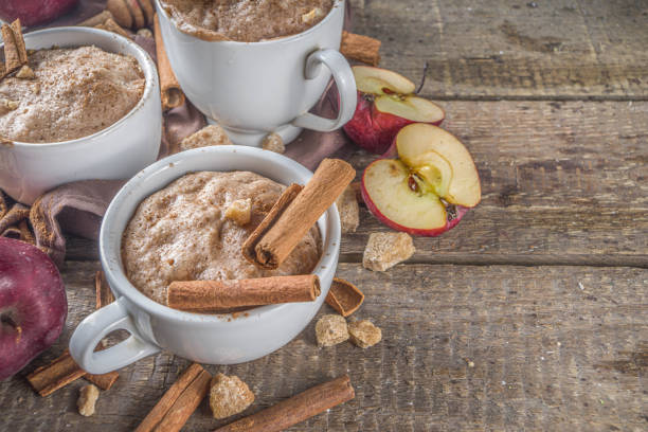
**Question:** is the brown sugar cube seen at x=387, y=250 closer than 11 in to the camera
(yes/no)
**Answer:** no

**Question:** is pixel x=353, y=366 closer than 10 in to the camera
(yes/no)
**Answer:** no

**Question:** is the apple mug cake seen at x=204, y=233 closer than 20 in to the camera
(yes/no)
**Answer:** yes

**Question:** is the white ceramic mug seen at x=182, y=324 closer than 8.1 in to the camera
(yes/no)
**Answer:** no

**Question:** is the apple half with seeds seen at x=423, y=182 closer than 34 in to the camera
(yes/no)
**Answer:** yes

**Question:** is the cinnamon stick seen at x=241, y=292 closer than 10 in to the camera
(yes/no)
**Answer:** no

